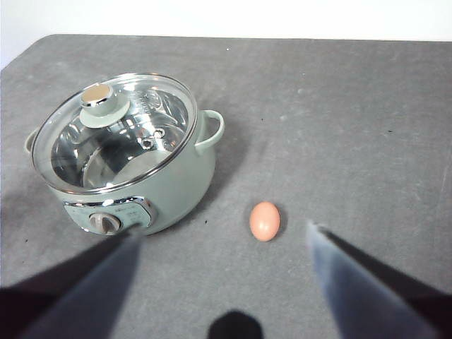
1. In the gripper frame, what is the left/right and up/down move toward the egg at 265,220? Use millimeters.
48 mm right, 153 mm down
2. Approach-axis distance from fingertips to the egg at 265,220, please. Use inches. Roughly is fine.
11 in
